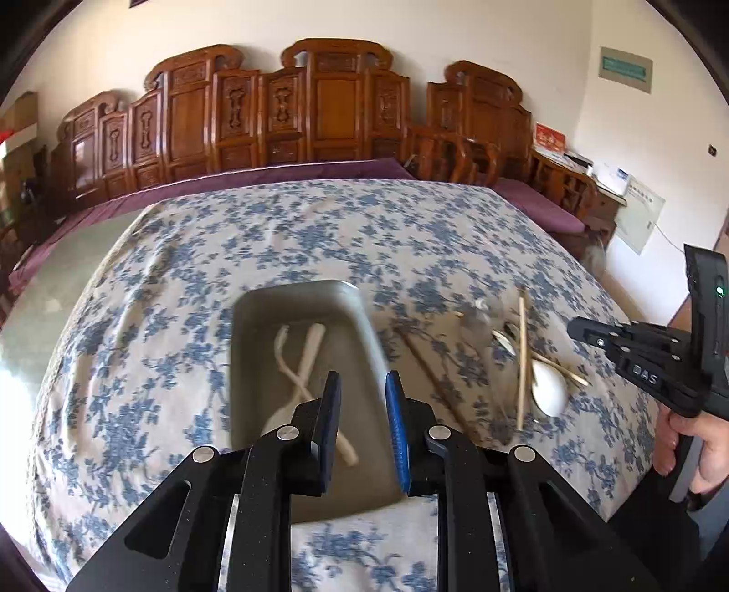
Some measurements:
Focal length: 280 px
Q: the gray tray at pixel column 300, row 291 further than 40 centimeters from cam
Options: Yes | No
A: No
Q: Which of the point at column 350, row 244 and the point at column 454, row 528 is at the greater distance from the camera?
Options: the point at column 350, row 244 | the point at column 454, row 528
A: the point at column 350, row 244
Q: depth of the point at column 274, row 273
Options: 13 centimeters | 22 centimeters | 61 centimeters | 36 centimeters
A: 36 centimeters
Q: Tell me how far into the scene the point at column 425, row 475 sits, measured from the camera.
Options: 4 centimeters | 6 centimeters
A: 6 centimeters
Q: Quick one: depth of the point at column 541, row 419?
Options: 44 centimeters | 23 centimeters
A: 23 centimeters
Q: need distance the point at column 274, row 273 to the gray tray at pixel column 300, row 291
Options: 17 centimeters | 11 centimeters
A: 11 centimeters
